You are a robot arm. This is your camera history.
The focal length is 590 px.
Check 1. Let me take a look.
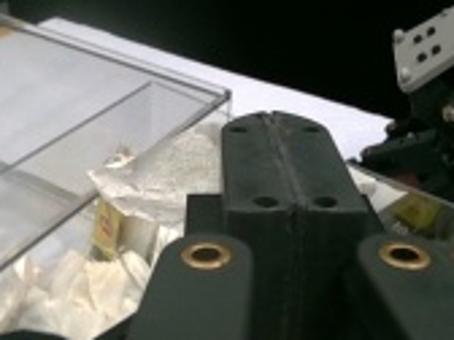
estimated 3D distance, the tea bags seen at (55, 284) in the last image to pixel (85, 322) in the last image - 2.2 cm
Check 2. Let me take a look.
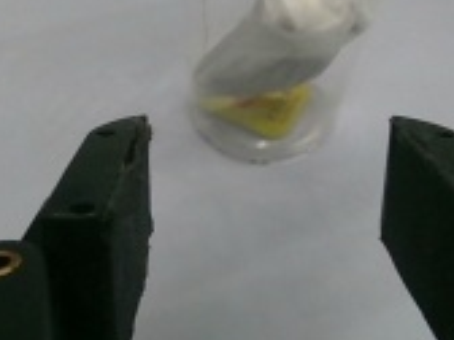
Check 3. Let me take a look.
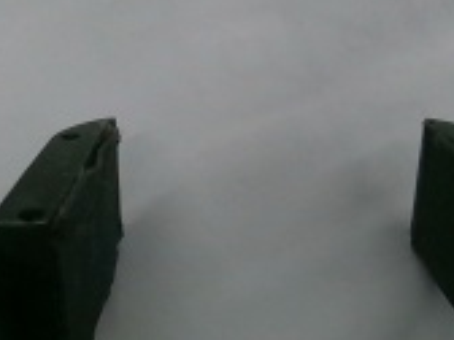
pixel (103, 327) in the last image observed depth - 10.6 cm
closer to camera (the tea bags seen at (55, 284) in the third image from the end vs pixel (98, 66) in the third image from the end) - the tea bags seen at (55, 284) in the third image from the end
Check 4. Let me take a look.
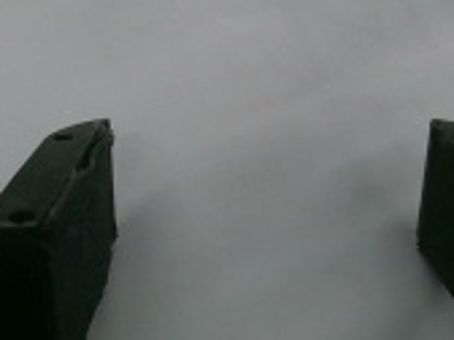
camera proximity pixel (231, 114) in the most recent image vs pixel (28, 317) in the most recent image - pixel (28, 317) in the most recent image
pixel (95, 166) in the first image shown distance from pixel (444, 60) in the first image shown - 16.0 cm
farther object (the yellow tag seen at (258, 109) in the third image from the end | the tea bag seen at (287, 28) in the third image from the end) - the yellow tag
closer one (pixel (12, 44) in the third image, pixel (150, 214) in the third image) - pixel (150, 214) in the third image
